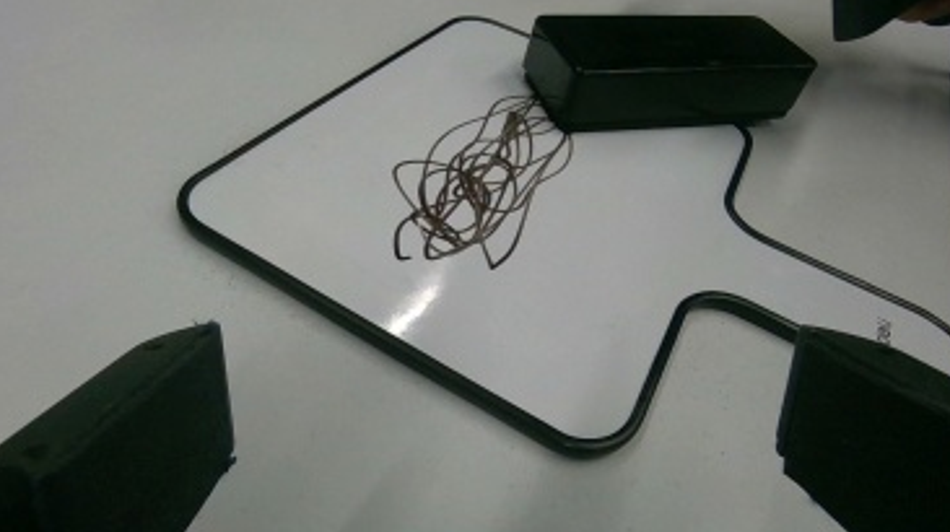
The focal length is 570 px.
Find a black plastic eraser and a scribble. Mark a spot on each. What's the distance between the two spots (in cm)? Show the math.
Black plastic eraser: pixel (624, 71), depth ~ 22.4 cm
Scribble: pixel (468, 188), depth ~ 20.9 cm
Gap in the image plane ~ 8.0 cm
Depth gap = 22.4 - 20.9 = 1.5 cm
Distance = sqrt(gap in the image plane**2 + depth gap**2) = sqrt(8.0**2 + 1.5**2) = 8.1 cm
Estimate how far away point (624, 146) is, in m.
0.240
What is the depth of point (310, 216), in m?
0.189
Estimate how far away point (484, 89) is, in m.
0.254
